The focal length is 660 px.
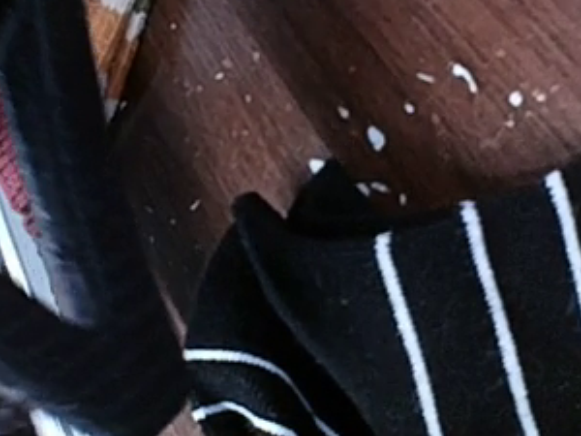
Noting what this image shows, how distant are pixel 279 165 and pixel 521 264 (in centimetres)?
5.2

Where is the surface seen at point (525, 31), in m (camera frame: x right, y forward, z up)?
(0.033, 0.084, 0.025)

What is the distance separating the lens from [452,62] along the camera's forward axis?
9.3 centimetres

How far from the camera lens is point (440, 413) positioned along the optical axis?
0.089 meters

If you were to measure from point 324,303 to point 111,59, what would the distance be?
8.1 cm

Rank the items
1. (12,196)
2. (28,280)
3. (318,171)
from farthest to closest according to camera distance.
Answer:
(28,280), (12,196), (318,171)

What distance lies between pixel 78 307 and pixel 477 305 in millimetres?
52

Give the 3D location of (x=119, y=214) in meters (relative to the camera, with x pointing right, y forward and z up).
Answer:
(-0.024, 0.089, 0.000)

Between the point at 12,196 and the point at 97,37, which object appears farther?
the point at 12,196

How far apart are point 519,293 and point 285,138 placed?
0.054 meters

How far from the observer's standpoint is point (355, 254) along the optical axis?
0.312ft

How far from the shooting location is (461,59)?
0.300 feet

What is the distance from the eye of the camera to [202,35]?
0.132 meters

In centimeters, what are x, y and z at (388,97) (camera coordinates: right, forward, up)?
(1.5, 10.1, 1.9)

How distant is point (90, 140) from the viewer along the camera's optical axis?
8.9 cm

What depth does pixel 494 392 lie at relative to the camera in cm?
8.4

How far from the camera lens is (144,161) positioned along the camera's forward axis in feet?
0.491

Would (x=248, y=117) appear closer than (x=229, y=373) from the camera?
No

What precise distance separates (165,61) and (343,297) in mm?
74

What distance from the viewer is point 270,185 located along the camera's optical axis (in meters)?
0.121

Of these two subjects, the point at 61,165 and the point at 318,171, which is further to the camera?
the point at 318,171

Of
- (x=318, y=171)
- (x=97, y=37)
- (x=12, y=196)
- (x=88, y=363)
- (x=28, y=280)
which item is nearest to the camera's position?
(x=88, y=363)

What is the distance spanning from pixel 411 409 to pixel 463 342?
14 millimetres
